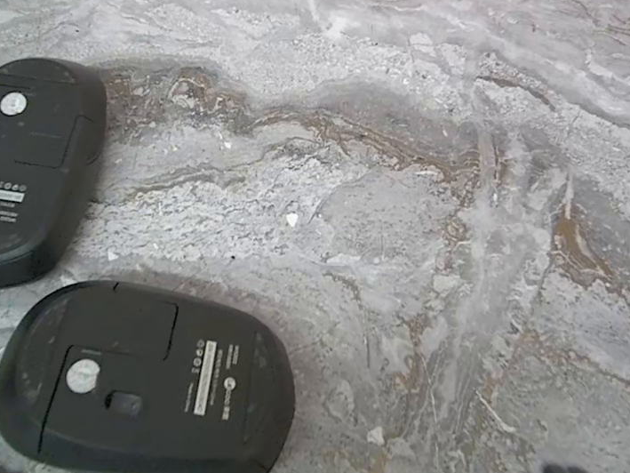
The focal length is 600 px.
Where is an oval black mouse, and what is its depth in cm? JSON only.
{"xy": [146, 394], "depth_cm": 19.2}
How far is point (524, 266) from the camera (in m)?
0.26
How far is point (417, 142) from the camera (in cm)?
28.6
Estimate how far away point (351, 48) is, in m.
0.32
